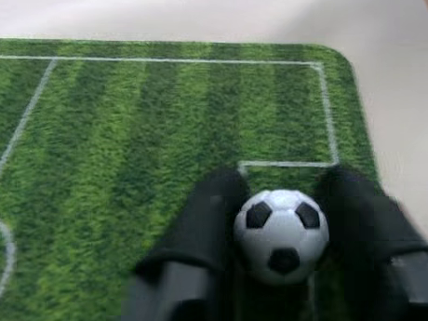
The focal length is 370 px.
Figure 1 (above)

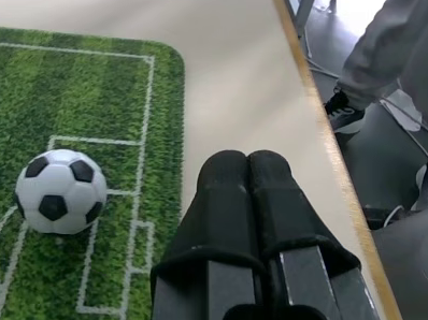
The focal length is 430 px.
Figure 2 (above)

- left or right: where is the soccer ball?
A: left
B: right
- A
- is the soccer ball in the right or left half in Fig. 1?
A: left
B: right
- B
